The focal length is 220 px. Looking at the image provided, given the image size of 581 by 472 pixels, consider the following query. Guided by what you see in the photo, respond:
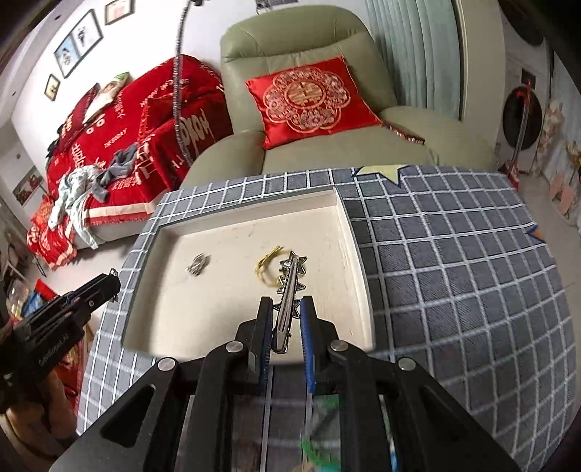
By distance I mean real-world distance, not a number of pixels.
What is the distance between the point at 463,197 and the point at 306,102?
605 millimetres

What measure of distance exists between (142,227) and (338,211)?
1160mm

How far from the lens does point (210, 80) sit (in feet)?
3.409

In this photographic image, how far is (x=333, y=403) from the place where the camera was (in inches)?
6.36

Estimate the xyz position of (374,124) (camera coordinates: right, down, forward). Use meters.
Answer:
(0.300, -0.411, 0.619)

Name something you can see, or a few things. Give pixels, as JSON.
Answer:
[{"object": "star hairclip", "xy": [291, 280]}]

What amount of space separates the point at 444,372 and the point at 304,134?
2.336 ft

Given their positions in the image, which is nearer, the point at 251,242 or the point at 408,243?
the point at 408,243

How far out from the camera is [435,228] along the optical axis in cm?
24.5

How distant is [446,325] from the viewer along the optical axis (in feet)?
0.568

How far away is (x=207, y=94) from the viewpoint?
3.375 feet

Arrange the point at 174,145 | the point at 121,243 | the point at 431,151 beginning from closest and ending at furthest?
1. the point at 431,151
2. the point at 174,145
3. the point at 121,243

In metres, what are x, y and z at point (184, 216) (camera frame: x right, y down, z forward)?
(-0.190, -0.059, 0.392)

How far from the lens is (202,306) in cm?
25.4

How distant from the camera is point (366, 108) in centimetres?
63.7

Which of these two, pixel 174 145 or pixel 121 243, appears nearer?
pixel 174 145

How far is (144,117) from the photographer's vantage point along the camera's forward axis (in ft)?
2.387

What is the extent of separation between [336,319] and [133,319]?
0.257 m
